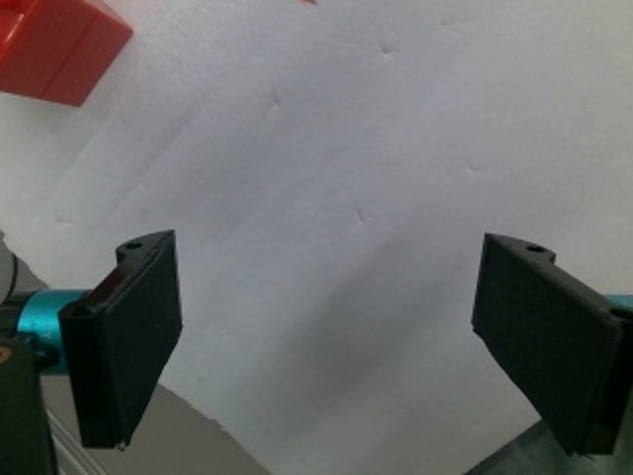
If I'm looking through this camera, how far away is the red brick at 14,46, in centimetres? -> The camera is 9.6 centimetres from the red brick at 14,46.
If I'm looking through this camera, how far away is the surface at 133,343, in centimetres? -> The camera is 7.5 centimetres from the surface at 133,343.
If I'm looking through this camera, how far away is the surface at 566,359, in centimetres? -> The camera is 7.6 centimetres from the surface at 566,359.
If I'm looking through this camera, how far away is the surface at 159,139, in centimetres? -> The camera is 13.3 centimetres from the surface at 159,139.
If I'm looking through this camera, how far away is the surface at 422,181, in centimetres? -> The camera is 12.7 centimetres from the surface at 422,181.
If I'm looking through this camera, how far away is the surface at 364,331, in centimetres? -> The camera is 13.7 centimetres from the surface at 364,331.
